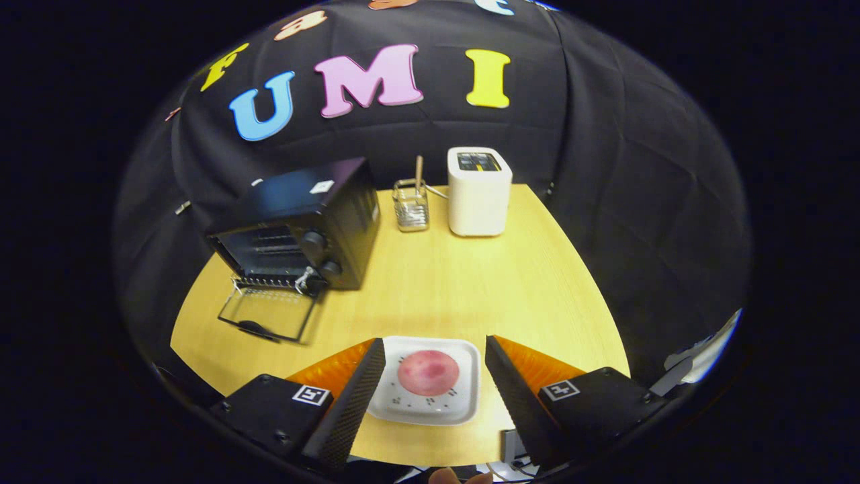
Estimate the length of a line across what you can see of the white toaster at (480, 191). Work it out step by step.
Real size: about 11.9 cm
Edge pixels: (447, 191), (510, 192)
Size in pixels = sqrt((510 - 447)^2 + (192 - 191)^2) = 63 px
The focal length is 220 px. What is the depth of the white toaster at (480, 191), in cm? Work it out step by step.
Distance from the camera = focal length * real size / size in pixels = 220 * 11.9 / 63 = 41.6 cm
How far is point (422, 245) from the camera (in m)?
0.473
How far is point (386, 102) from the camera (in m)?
0.553
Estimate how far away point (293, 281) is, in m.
0.332
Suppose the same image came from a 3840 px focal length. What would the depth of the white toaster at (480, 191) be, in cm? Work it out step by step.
Distance from the camera = focal length * real size / size in pixels = 3840 * 11.9 / 63 = 725.3 cm
